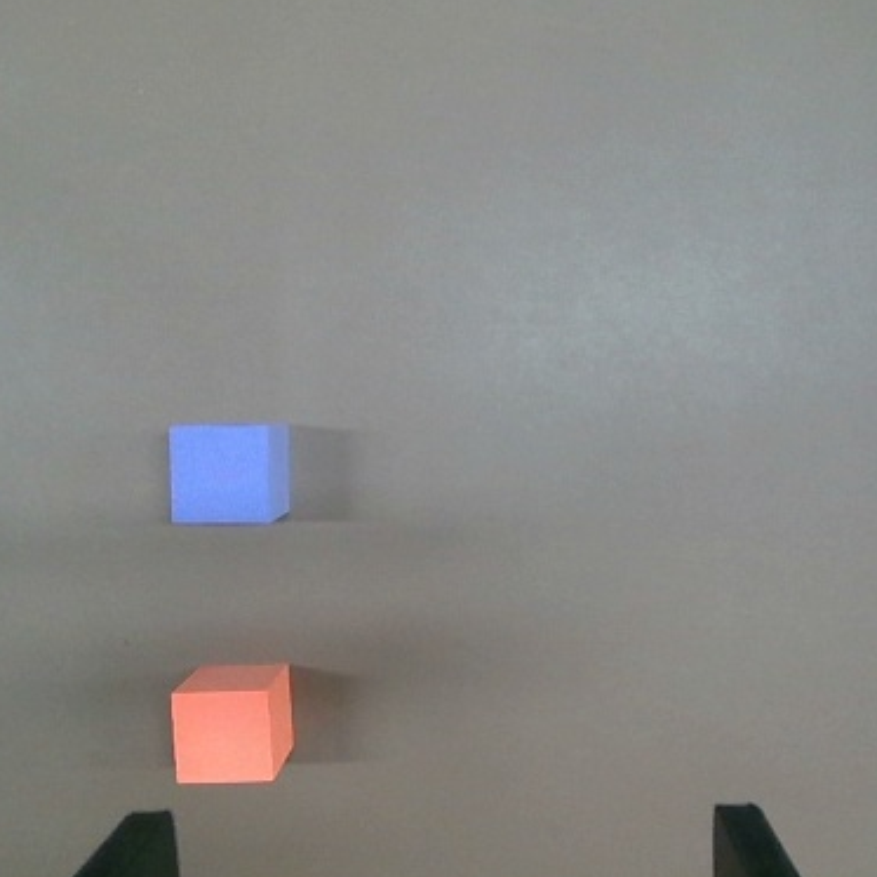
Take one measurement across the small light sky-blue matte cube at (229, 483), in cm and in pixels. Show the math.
Physical size ~ 6.0 cm
Edges: (229, 424), (229, 523)
Apparent size = 523 - 424 = 99 px
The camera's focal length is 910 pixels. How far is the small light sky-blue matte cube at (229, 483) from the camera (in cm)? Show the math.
Depth = focal length * physical size / apparent size = 910 * 6.0 / 99 = 55.2 cm
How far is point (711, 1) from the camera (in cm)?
58.0
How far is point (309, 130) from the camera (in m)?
0.585
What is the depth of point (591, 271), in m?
0.600
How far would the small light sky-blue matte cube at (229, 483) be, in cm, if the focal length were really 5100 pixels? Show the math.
Depth = focal length * physical size / apparent size = 5100 * 6.0 / 99 = 309.1 cm
